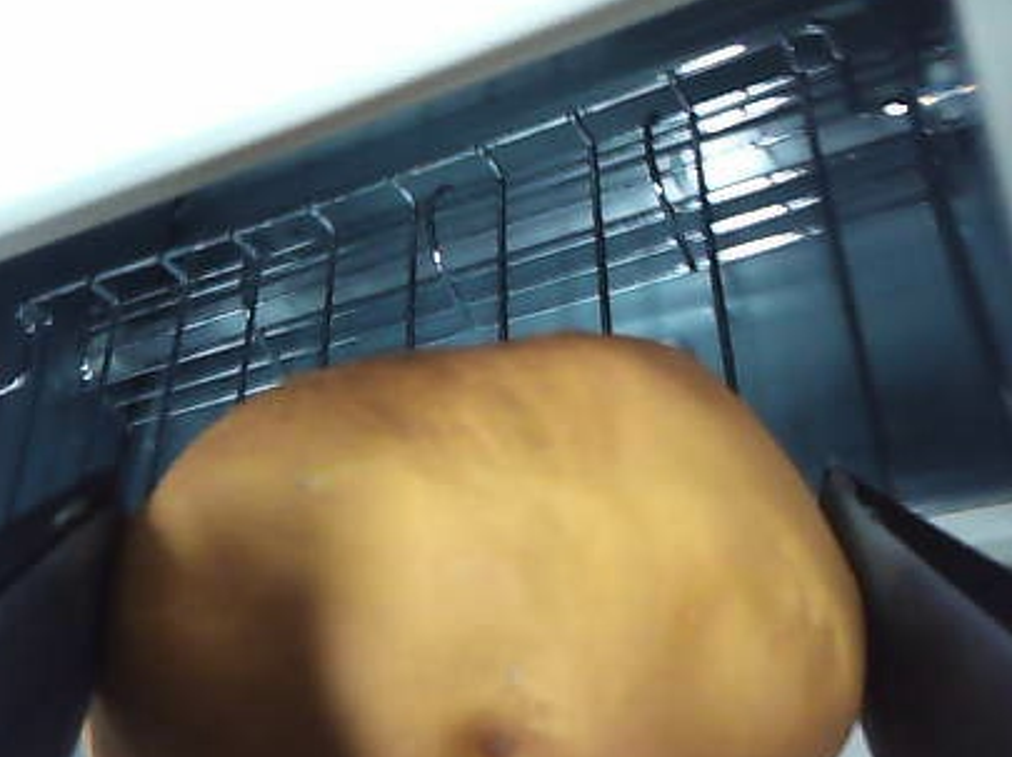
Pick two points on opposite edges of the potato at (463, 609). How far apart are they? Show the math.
Actual size ~ 7.3 cm
Opposite edges: (116, 609), (860, 609)
Apparent size = 860 - 116 = 744 px
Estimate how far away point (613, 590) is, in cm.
9.8
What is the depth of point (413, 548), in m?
0.100
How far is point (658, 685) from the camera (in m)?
0.096
